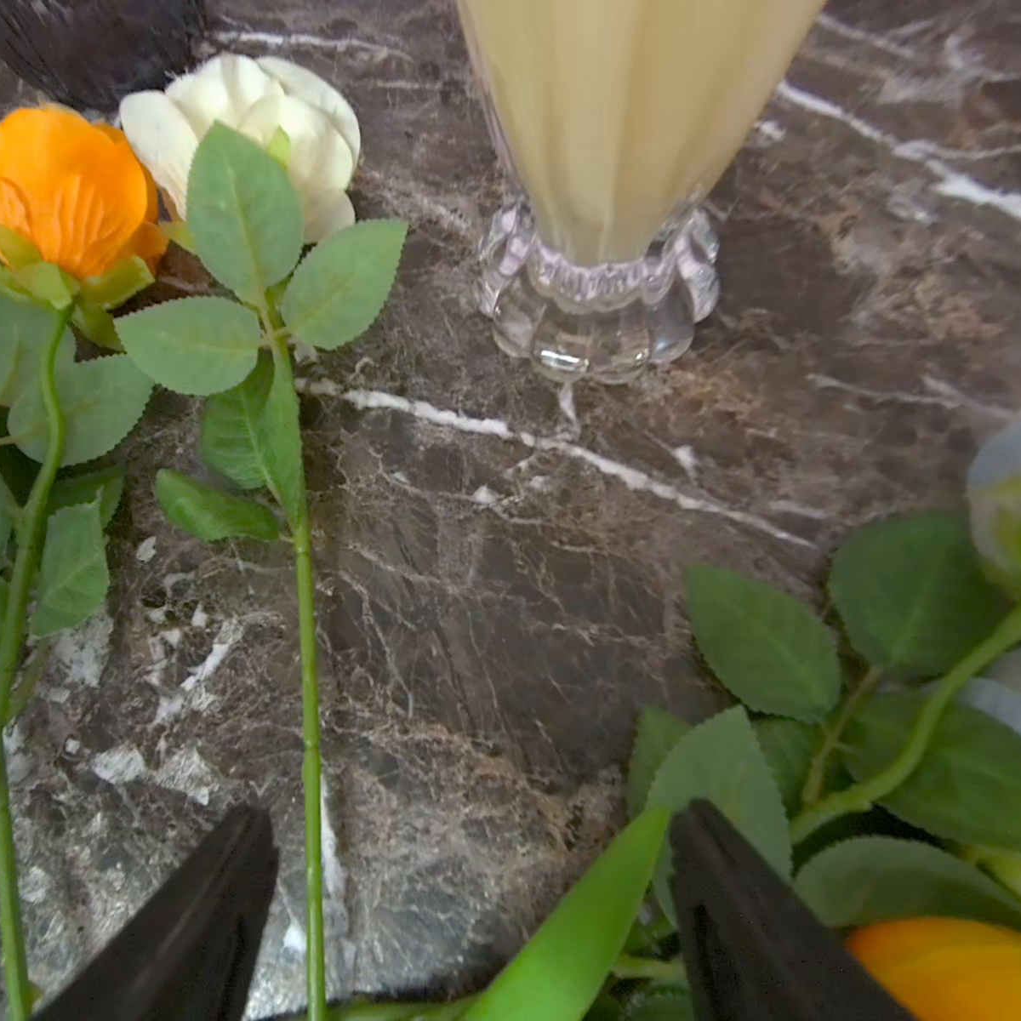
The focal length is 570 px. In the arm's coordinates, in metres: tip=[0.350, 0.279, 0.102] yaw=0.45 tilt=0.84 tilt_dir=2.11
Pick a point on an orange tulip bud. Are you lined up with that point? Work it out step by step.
Orange tulip bud: pixel (968, 966)
Going straight down, the gripper lands at: (493, 800)
Error right in the picture ≈ 0.102 m
Error up in the picture ≈ -0.026 m
Picture right, in the arm's axes = (cos(yaw), sin(yaw)) = (cos(0.45), sin(0.45)) = (0.900, 0.435)
Picture up, in the arm's axes = (-sin(yaw), cos(yaw)) = (-0.435, 0.900)
Move = error right · picture right + error up · picture up = 0.102 · (0.900, 0.435) + (-0.026) · (-0.435, 0.900) = (0.103, 0.021) m
Goal = tip + move = (0.350, 0.279) + (0.103, 0.021) = (0.453, 0.300) m
Distance to move = √(0.103² + 0.021²) = 0.105 m
Lined up (within 0.02 m)? 0.105 ≥ 0.02, so no
